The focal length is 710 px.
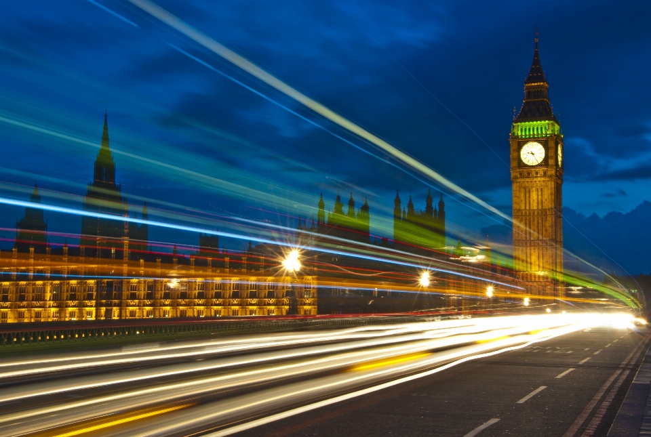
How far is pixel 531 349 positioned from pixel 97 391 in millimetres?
18024

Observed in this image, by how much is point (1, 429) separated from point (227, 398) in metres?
4.09

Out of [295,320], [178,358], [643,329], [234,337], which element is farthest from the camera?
[643,329]

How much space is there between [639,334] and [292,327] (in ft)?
65.1

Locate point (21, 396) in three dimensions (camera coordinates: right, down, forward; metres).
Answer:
(-5.42, 3.18, 12.72)

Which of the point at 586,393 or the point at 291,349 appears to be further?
the point at 291,349

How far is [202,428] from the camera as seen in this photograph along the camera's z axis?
10.1m

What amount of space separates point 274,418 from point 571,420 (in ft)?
15.6

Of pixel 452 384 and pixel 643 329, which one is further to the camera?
pixel 643 329

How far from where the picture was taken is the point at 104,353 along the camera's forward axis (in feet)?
68.2

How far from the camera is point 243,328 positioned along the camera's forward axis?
3500 centimetres

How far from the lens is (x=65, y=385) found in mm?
14430

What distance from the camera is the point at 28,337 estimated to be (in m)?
30.6

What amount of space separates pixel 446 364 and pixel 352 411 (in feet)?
30.6

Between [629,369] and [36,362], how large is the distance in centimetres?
1587

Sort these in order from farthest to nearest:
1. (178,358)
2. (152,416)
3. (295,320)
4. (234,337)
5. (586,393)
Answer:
(295,320) → (234,337) → (178,358) → (586,393) → (152,416)

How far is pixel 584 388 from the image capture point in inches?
610

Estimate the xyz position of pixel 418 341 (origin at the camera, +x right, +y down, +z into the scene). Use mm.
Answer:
(3757, 5009, 28953)

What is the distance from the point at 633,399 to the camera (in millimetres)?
13977

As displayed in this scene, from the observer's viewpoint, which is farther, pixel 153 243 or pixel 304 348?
pixel 153 243

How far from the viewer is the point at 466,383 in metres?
16.2

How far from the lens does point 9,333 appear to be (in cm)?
2989

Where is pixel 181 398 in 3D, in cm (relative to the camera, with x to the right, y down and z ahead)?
(-259, 324, 1284)
